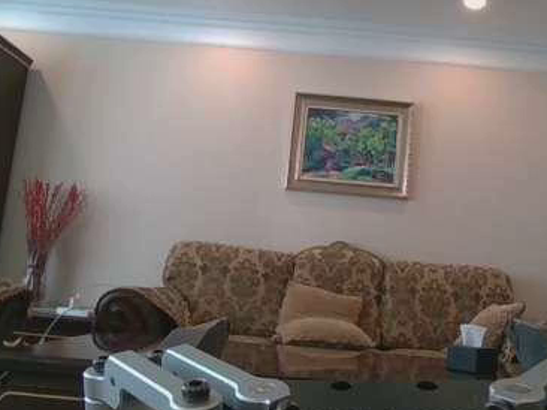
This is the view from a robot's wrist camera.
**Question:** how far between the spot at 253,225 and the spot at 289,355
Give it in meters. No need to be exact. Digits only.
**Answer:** 1.80

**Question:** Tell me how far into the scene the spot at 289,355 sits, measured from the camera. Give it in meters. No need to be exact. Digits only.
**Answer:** 2.03

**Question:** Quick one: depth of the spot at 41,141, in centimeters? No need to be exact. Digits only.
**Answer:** 398

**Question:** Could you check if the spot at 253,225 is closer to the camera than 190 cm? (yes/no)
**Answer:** no

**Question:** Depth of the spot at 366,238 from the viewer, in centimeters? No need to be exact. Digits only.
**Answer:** 370

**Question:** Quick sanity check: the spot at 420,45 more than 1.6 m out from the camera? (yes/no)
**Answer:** yes

